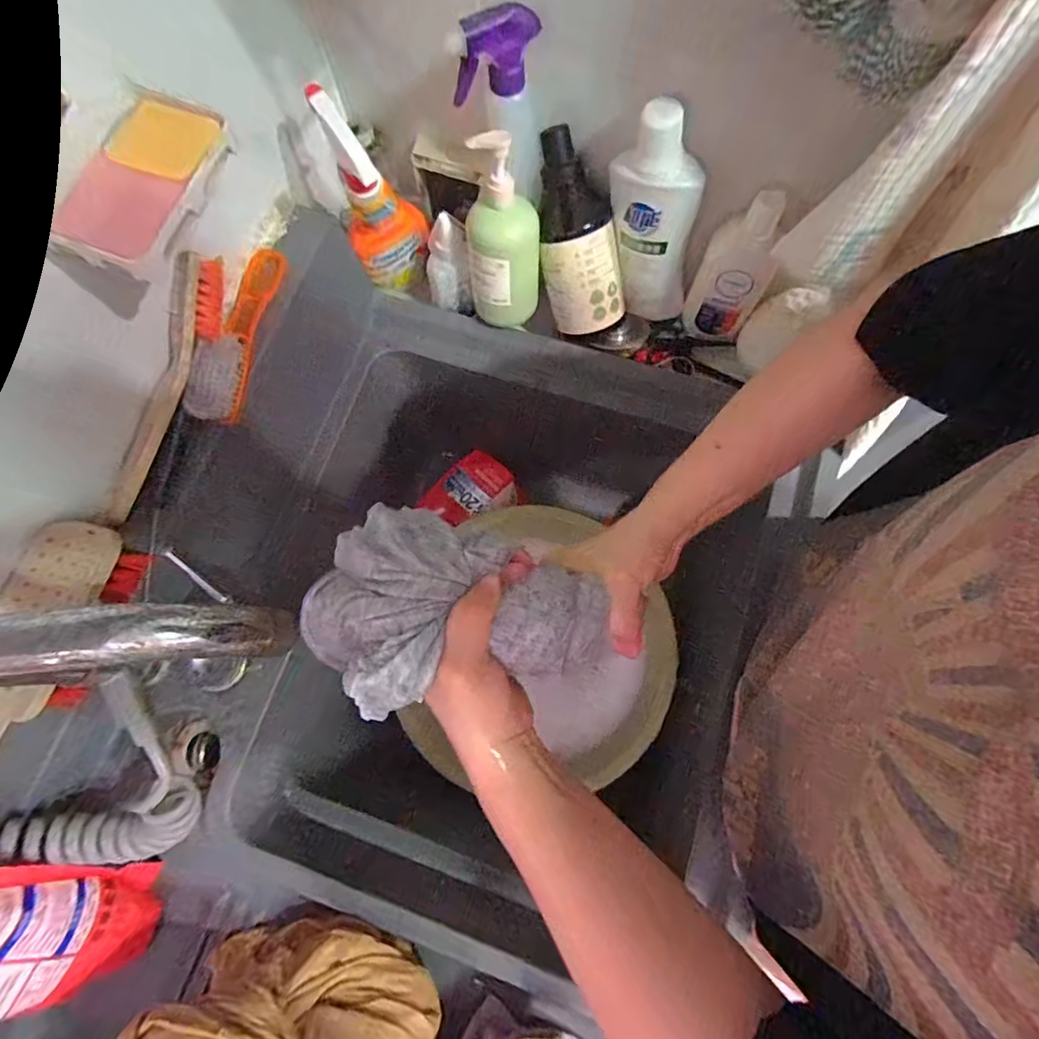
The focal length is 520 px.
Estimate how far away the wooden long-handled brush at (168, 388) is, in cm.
45.7
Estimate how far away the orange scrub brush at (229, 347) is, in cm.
49.1
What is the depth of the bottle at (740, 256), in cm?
56.7
